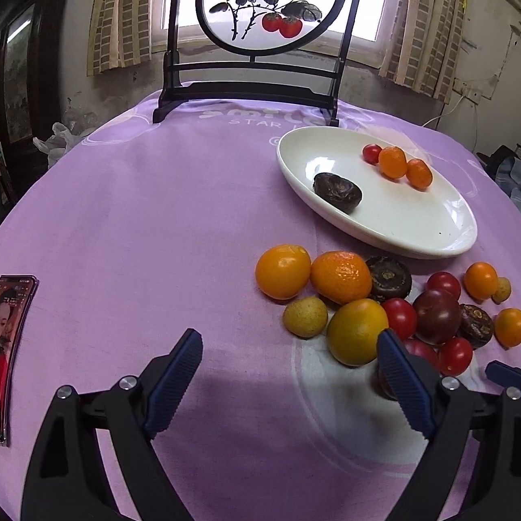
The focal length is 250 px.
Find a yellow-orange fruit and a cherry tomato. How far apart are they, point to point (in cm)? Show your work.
Yellow-orange fruit: at (357, 332), depth ≈ 13.2 cm
Cherry tomato: at (371, 154), depth ≈ 31.4 cm
Difference across the image ≈ 21.1 cm
Depth difference = 31.4 − 13.2 = 18.2 cm
Total distance = √(difference across the image² + depth difference²) = √(21.1² + 18.2²) = 27.9 cm
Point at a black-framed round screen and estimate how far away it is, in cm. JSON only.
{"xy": [251, 53], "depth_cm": 34.3}
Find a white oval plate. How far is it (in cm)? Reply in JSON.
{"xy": [414, 226], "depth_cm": 24.5}
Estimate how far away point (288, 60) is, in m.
0.785
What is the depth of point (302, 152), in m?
0.289
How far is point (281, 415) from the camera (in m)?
0.124
